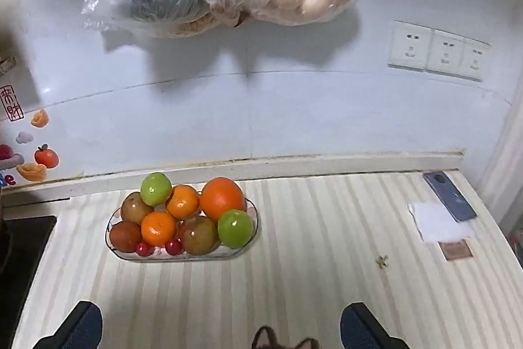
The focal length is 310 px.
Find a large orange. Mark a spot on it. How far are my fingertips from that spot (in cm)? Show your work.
Where the fingertips would meet: pixel (222, 304), depth ≈ 12.9 cm
Large orange: pixel (220, 195), depth ≈ 52.2 cm
Ahead = object depth - fingertip depth = 52.2 - 12.9 = 39.3 cm
Right of the fingertips ≈ 0.0 cm
Down from the fingertips ≈ -7.5 cm
Total distance = √(ahead² + right² + down²) = √(39.3² + 0.0² + (-7.5)²) = 40.0 cm
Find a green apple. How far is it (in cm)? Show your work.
Position in the image: (156, 188)
Opposite edges: (141, 196), (169, 181)
Size in the image = √((169 - 141)² + (196 - 181)²) = 32 px
Physical size ≈ 5.6 cm
Distance from the camera = focal length · physical size / size in the image = 310 · 5.6 / 32 = 54.2 cm
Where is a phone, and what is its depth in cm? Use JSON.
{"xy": [439, 181], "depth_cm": 59.3}
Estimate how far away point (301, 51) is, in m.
0.461
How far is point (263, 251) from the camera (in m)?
0.524
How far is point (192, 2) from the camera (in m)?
0.326
